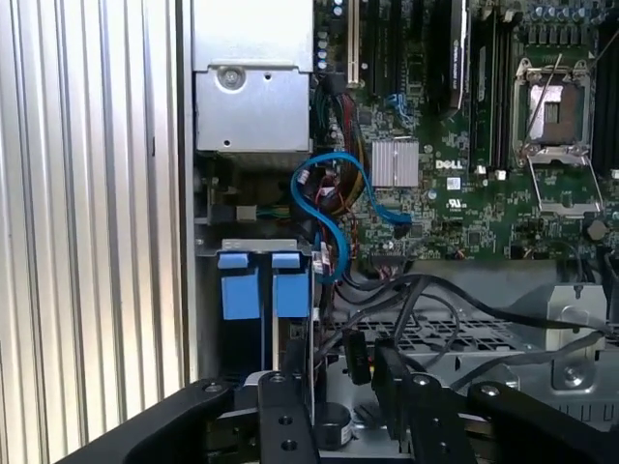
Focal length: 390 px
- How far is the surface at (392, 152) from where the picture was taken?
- 35.6 cm
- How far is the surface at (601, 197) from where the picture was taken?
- 37.1 cm
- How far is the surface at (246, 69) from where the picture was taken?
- 20.9 cm
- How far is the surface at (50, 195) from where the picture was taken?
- 36.1 cm
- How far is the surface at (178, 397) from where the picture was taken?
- 9.9 cm
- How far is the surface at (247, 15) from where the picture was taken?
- 20.7 cm
